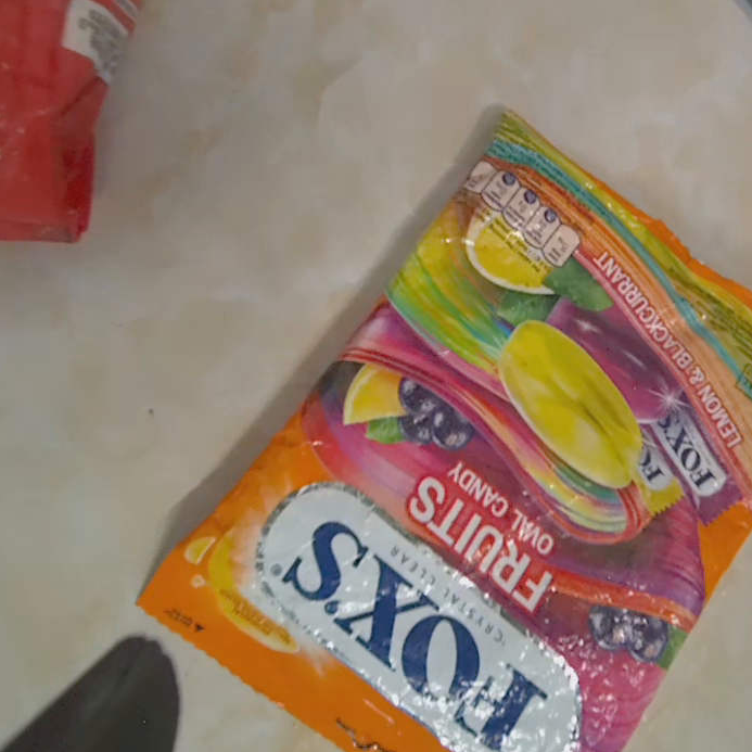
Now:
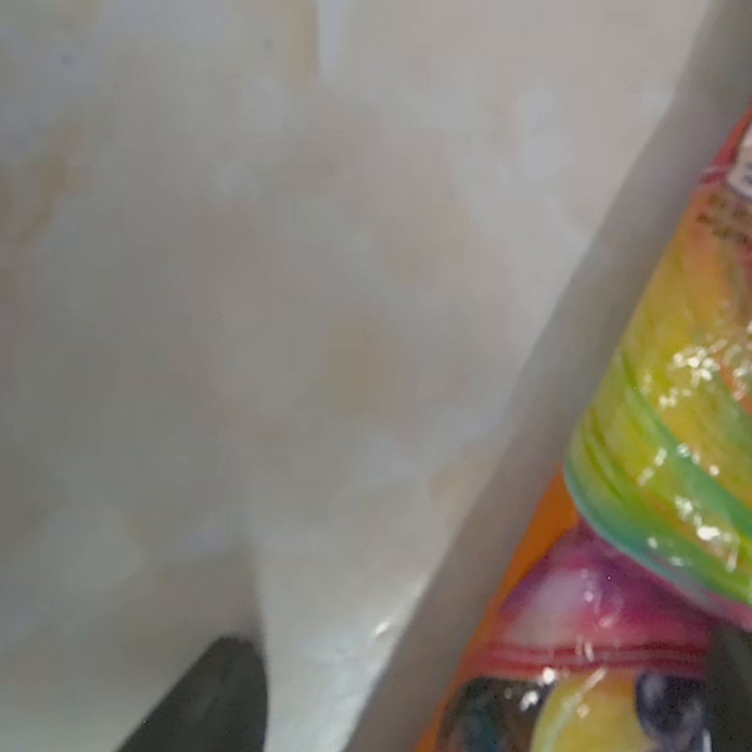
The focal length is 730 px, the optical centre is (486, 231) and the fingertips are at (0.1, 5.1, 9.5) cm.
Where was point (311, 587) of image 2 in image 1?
[267, 328]
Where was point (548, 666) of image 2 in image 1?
[363, 356]
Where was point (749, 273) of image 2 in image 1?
[465, 218]
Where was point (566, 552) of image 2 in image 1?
[379, 315]
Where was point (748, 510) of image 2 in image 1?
[456, 309]
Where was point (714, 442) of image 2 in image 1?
[444, 279]
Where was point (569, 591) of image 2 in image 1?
[377, 326]
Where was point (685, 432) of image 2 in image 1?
[433, 273]
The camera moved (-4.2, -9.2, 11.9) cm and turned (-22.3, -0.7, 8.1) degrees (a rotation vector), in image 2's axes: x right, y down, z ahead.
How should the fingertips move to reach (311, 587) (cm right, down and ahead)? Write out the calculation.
Same point in image 1: (267, 328)
Lens distortion: small
Without the rotation = (267, 328) rotated by (22.3, 0.7, -8.1) degrees = (269, 71)
Shift in y = 71 - 587 = -516 px
Pixels from centre = 71 - 231 = -160 px
Depth = (focal length * move down - pixels from centre * move ahead) / shift = (730 * (-9.2) - (-160) * 11.9) / (-516) = (-6716 - (-1904)) / (-516) = -4812 / (-516) = 9.3 cm
Right of the camera ~ -2.2 cm
Down from the camera ~ 4.2 cm
From the fingertips = (right, down, depth) - fingertips = (-2.2, 4.2, 9.3) - (0.1, 5.1, 9.5) = (-2.3, -0.9, -0.2) cm
If I closed now, would that point be between the fingertips? maybe
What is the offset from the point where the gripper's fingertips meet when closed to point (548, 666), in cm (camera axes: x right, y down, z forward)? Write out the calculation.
Same point in image 1: (363, 356)
Lens distortion: small
Without the rotation = (363, 356) rotated by (22.3, 0.7, -8.1) degrees = (370, 85)
Shift in y = 85 - 666 = -581 px
Pixels from centre = 85 - 231 = -146 px
Depth = (focal length * move down - pixels from centre * move ahead) / shift = (730 * (-9.2) - (-146) * 11.9) / (-581) = (-6716 - (-1737.4)) / (-581) = -4978.6 / (-581) = 8.6 cm
Right of the camera ~ 0.7 cm
Down from the camera ~ 4.7 cm
From the fingertips = (right, down, depth) - fingertips = (0.7, 4.7, 8.6) - (0.1, 5.1, 9.5) = (0.6, -0.4, -0.9) cm
If I closed now, would that point be between the fingertips? yes
